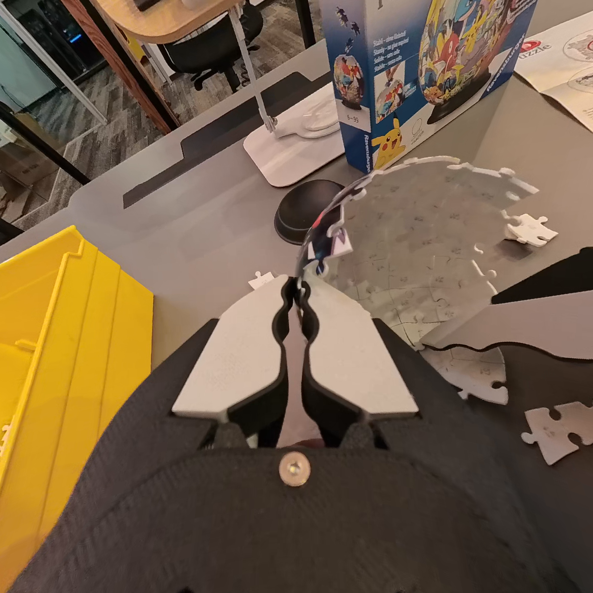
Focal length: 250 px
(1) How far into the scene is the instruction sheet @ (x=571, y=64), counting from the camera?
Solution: It's about 10.1 inches away.
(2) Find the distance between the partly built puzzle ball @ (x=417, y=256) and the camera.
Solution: Its depth is about 6.6 inches.
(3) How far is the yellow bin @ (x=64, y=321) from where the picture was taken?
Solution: The depth is 7.0 inches.
